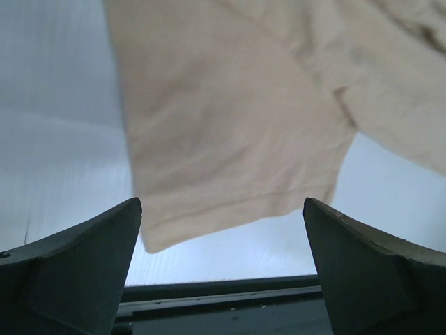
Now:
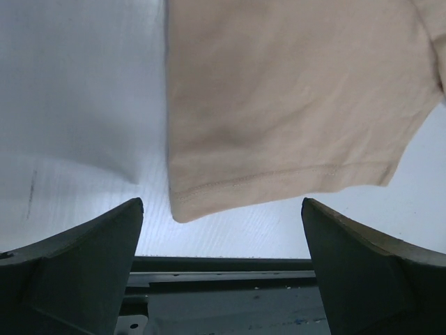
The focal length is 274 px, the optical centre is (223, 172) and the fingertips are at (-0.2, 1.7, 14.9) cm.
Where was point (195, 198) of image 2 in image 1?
[162, 231]
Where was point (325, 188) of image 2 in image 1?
[275, 213]
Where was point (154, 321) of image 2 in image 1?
out of view
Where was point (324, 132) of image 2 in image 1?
[263, 167]
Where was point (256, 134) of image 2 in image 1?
[206, 175]
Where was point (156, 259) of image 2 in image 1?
[136, 289]
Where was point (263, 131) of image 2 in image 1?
[212, 172]
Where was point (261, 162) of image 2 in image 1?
[215, 197]
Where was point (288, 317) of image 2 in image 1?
out of view
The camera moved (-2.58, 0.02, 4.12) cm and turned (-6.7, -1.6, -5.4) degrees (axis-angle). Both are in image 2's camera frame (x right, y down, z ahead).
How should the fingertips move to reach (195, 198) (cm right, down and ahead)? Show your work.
Match in image 1: (162, 231)
Lens distortion: small
Without the rotation = (162, 231) rotated by (6.7, 1.6, 5.4) degrees = (167, 192)
Shift in x = 167 − 195 = -28 px
Pixels from centre = 167 − 223 = -56 px
Depth = (focal length × move right − pixels from centre × move ahead) / shift = (274 × (-2.58) − (-56) × 4.12) / (-28) = (-706.92 − (-230.72)) / (-28) = -476.2 / (-28) = 17.0 cm
Right of the camera = (x − centre x) × depth / focal length = (195 − 223) × 17.0 / 274 = -1.7 cm
Down from the camera = (y − centre y) × depth / focal length = (198 − 172) × 17.0 / 274 = 1.6 cm
From the fingertips = (right, down, depth) − fingertips = (-1.7, 1.6, 17.0) − (-0.2, 1.7, 14.9) = (-1.5, -0.1, 2.1) cm
Between the fingers? maybe
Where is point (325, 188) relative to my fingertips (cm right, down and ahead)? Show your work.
Match in image 1: (275, 213)
Lens distortion: small
Without the rotation = (275, 213) rotated by (6.7, 1.6, 5.4) degrees = (280, 186)
Shift in x = 280 − 325 = -45 px
Pixels from centre = 280 − 223 = 57 px
Depth = (focal length × move right − pixels from centre × move ahead) / shift = (274 × (-2.58) − 57 × 4.12) / (-45) = (-706.92 − 234.84) / (-45) = -941.76 / (-45) = 20.9 cm
Right of the camera = (x − centre x) × depth / focal length = (325 − 223) × 20.9 / 274 = 7.8 cm
Down from the camera = (y − centre y) × depth / focal length = (188 − 172) × 20.9 / 274 = 1.2 cm
From the fingertips = (right, down, depth) − fingertips = (7.8, 1.2, 20.9) − (-0.2, 1.7, 14.9) = (8.0, -0.5, 6.0) cm
Between the fingers? no
